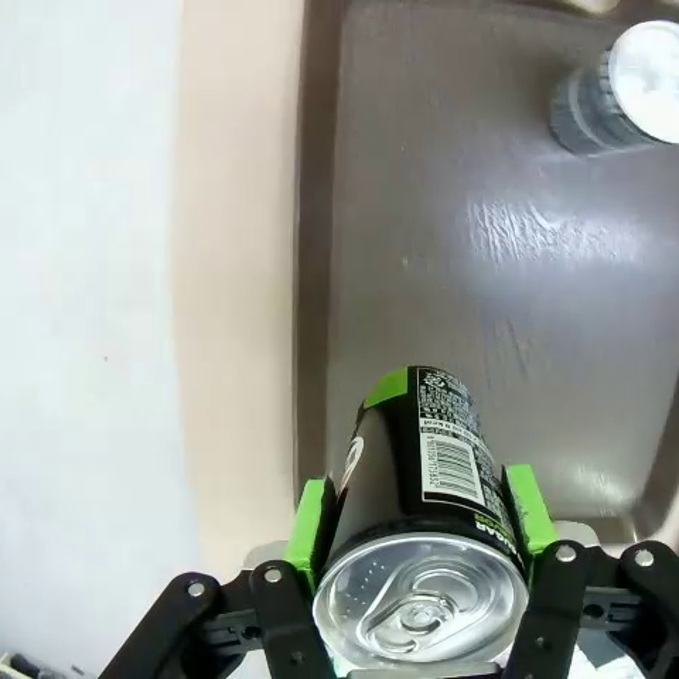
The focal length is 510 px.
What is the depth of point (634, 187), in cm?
28.6
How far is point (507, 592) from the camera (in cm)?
10.6
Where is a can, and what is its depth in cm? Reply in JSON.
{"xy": [425, 573], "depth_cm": 10.5}
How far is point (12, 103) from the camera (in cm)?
28.8
